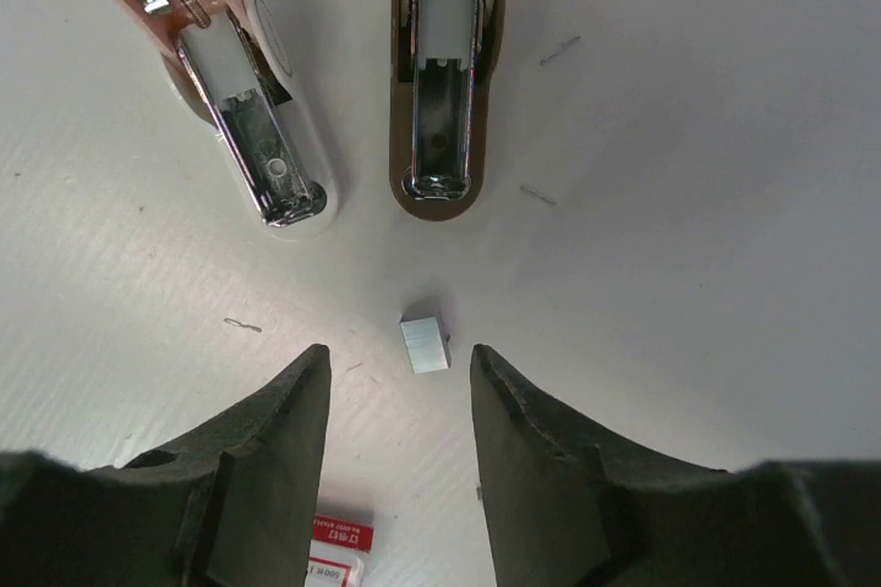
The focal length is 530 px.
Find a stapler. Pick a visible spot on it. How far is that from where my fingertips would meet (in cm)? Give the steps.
Where the fingertips would meet: pixel (399, 354), depth: about 14.9 cm
Stapler: pixel (446, 31), depth: about 12.7 cm
Ahead = object depth - fingertip depth = 12.7 - 14.9 = -2.2 cm
Right of the fingertips: about 1.2 cm
Down from the fingertips: about -8.1 cm
Total distance = sqrt(ahead^2 + right^2 + down^2) = sqrt((-2.2)^2 + 1.2^2 + (-8.1)^2) = 8.5 cm
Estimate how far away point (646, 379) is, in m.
0.181
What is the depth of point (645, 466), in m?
0.068
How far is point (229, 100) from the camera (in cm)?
13.4
